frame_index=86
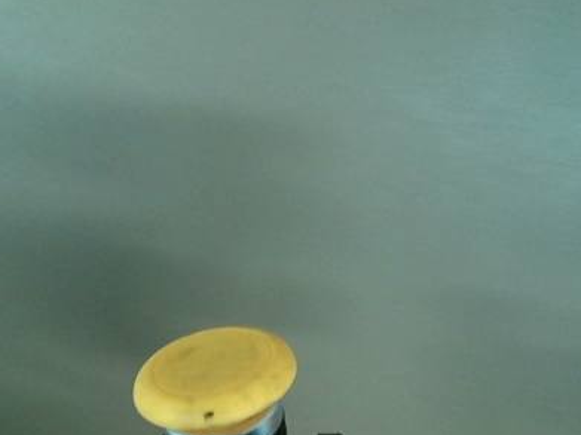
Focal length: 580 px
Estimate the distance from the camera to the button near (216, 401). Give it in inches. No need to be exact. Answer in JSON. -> {"estimate_in": 5}
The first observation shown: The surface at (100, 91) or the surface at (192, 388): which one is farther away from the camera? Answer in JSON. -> {"estimate": "surface at (100, 91)"}
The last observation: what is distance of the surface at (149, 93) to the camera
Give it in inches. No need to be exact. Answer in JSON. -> {"estimate_in": 12}
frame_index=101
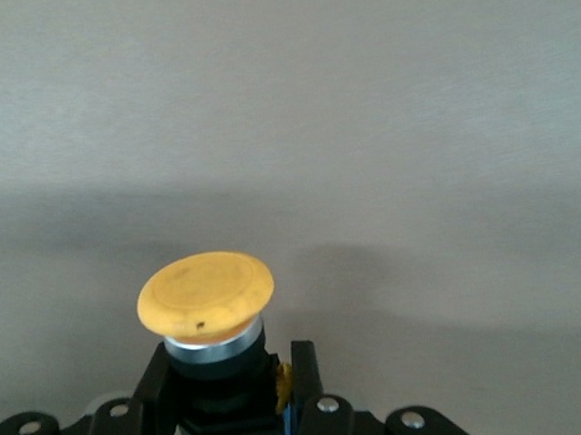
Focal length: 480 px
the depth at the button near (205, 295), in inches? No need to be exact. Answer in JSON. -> {"estimate_in": 5}
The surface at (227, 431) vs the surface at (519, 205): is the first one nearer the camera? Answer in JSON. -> {"estimate": true}
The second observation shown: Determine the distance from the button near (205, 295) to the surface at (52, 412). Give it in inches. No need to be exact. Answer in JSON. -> {"estimate_in": 6}
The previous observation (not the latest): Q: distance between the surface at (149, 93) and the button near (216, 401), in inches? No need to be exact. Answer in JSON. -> {"estimate_in": 9}
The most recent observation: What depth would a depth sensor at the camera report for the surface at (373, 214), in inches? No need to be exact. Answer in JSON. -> {"estimate_in": 8}
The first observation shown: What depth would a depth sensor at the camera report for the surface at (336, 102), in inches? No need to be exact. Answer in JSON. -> {"estimate_in": 12}
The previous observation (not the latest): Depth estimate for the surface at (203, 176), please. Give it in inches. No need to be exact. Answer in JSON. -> {"estimate_in": 12}
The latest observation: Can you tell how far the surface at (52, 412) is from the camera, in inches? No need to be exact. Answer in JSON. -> {"estimate_in": 9}
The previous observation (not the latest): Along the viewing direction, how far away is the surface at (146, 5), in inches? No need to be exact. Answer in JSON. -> {"estimate_in": 12}
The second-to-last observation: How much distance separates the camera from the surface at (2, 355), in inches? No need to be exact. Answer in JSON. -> {"estimate_in": 13}
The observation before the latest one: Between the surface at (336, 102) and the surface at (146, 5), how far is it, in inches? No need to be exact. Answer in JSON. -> {"estimate_in": 4}
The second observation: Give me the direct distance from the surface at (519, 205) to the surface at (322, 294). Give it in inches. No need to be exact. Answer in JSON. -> {"estimate_in": 4}
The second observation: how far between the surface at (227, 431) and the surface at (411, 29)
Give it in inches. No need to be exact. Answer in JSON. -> {"estimate_in": 7}
